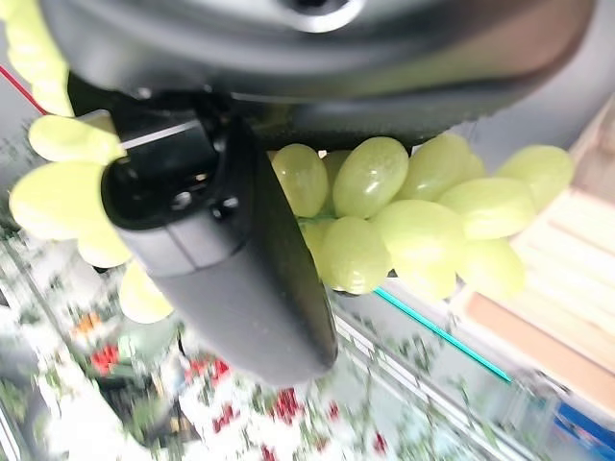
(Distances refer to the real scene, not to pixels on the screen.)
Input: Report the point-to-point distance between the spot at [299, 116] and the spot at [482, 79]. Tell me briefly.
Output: It comes to 35 mm.
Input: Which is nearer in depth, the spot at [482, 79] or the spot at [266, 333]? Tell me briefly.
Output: Looks like the spot at [482, 79].
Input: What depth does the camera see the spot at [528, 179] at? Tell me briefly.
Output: Looks like 100 mm.
